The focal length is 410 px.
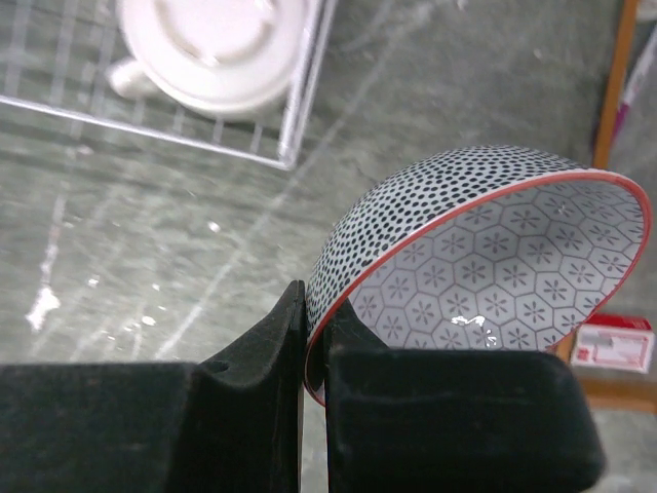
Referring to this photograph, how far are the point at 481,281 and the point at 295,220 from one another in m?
0.192

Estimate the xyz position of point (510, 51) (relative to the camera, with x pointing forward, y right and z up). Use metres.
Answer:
(0.328, 0.143, 0.157)

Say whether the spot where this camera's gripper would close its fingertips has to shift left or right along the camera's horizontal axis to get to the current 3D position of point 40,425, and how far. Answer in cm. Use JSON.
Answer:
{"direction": "left", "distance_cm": 2.0}

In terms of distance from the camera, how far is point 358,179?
330mm

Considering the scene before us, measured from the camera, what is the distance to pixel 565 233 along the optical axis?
150mm

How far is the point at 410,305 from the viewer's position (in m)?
0.164

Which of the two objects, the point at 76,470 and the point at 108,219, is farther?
the point at 108,219

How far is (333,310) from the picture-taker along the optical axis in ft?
0.338

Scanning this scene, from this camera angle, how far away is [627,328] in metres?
0.346

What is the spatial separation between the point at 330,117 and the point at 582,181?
0.737 feet

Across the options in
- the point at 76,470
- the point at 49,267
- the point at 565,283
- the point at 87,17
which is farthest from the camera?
the point at 49,267

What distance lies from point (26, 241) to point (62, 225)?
3.1cm

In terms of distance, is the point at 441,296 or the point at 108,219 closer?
the point at 441,296

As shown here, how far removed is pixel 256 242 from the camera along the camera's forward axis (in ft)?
1.079

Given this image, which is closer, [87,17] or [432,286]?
[432,286]

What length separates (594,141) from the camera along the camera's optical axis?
345 mm

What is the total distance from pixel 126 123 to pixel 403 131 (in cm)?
21.6

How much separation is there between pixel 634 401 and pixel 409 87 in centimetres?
32.7

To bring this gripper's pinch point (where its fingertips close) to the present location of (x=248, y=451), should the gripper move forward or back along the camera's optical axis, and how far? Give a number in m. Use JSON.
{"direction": "back", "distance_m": 0.101}

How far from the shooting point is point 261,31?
21.6 cm

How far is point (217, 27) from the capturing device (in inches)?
8.37

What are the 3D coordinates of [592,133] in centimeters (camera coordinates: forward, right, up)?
(34.4, 22.1, 9.5)

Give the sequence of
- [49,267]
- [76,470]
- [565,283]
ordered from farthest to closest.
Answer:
[49,267] → [565,283] → [76,470]

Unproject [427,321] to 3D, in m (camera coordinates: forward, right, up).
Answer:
(0.167, 0.038, -0.032)

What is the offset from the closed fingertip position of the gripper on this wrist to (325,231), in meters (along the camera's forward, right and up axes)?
(0.184, -0.005, 0.027)

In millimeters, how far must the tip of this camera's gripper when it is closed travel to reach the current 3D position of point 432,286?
45

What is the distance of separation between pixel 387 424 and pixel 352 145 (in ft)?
1.014
